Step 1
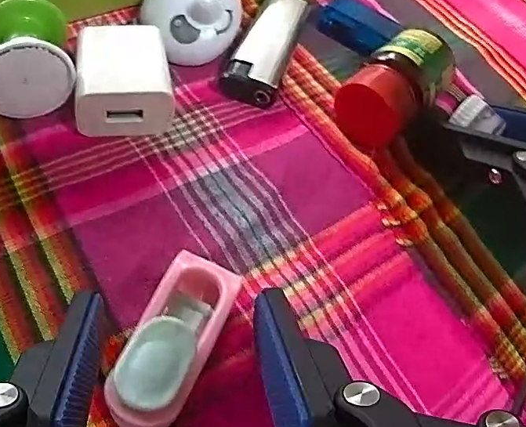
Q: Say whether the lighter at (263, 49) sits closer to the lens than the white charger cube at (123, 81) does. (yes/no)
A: no
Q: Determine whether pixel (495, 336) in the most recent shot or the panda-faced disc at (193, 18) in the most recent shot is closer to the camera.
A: pixel (495, 336) in the most recent shot
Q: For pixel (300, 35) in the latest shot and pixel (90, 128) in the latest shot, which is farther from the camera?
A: pixel (300, 35) in the latest shot
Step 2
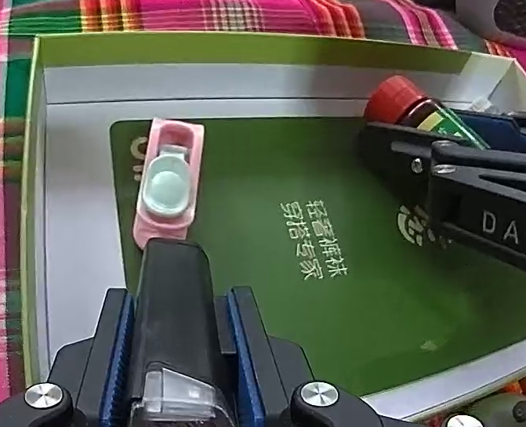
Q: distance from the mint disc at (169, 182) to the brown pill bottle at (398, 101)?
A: approximately 107 mm
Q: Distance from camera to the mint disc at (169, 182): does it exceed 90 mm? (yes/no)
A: yes
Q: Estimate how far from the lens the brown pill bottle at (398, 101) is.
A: approximately 195 mm
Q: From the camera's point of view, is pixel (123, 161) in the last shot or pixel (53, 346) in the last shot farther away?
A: pixel (123, 161) in the last shot
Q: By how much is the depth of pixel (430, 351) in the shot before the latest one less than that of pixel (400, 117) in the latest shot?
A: 51 mm
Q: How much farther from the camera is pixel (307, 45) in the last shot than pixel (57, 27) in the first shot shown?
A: 37 mm
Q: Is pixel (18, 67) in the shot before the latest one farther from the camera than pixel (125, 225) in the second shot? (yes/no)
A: no
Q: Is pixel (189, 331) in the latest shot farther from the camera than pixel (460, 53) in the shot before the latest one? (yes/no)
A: no
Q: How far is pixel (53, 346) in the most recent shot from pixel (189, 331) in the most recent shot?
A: approximately 53 mm
